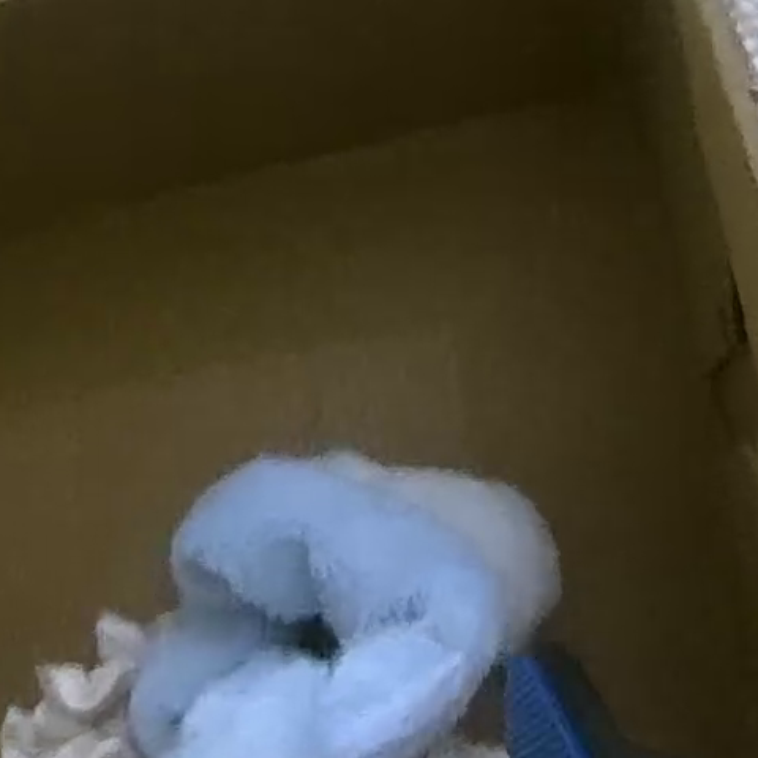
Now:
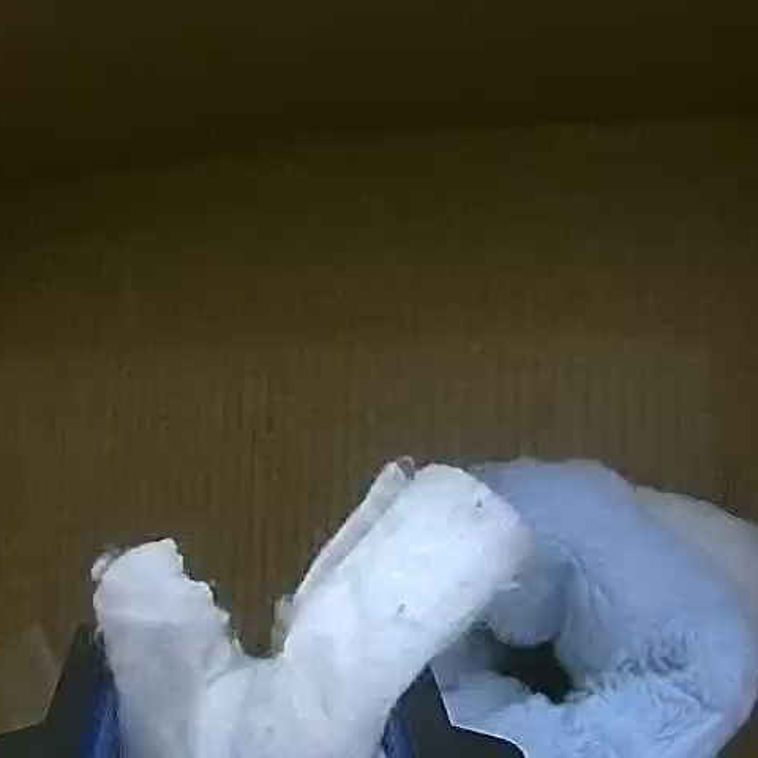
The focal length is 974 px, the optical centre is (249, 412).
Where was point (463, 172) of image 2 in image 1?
[217, 220]
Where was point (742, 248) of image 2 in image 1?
[470, 241]
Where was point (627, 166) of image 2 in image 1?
[359, 187]
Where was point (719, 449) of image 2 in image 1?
[472, 423]
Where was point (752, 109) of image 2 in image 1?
[463, 114]
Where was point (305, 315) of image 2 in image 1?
[100, 368]
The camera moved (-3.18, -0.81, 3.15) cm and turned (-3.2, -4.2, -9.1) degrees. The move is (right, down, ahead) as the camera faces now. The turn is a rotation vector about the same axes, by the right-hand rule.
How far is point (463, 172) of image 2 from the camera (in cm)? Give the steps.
Same point in image 1: (217, 220)
Lens distortion: too large to triangulate
Estimated depth ~ 22.7 cm
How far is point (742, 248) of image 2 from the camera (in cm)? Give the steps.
Same point in image 1: (470, 241)
Lens distortion: too large to triangulate
Estimated depth ~ 19.7 cm
